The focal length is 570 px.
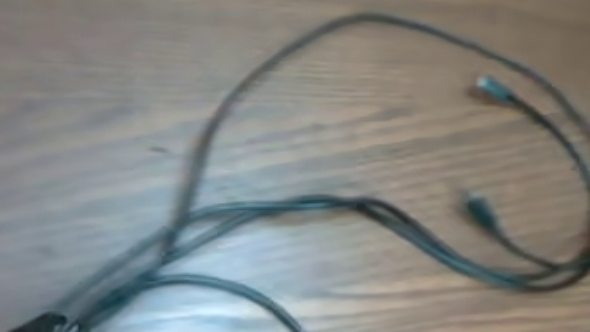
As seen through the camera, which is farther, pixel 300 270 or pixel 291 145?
pixel 291 145

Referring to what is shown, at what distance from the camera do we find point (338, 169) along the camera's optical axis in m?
0.371

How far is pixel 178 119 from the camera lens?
347mm

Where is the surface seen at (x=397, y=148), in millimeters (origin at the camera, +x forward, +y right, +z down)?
(391, 73, -12)

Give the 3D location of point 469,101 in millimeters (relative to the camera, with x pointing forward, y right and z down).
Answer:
(425, 135, -50)

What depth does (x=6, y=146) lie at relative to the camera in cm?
31.3

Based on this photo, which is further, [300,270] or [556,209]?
[556,209]

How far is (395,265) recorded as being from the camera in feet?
1.186

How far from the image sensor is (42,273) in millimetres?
299

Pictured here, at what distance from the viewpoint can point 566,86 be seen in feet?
1.532

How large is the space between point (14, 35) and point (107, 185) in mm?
101

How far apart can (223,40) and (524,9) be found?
27.8 cm

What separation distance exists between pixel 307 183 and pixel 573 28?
0.314 metres

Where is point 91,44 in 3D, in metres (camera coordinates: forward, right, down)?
(0.346, -0.119, -0.072)

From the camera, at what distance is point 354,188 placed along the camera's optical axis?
370 mm

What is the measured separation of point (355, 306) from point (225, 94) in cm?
15.4

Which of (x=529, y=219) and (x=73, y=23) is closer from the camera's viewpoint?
(x=73, y=23)

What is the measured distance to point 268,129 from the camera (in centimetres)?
36.4

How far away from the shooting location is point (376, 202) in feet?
1.220

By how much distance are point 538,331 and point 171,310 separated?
0.247 meters

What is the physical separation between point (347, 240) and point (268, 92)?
0.108 m

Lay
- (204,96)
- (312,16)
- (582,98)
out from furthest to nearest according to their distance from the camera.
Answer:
(582,98)
(312,16)
(204,96)

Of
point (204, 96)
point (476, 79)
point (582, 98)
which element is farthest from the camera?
point (582, 98)
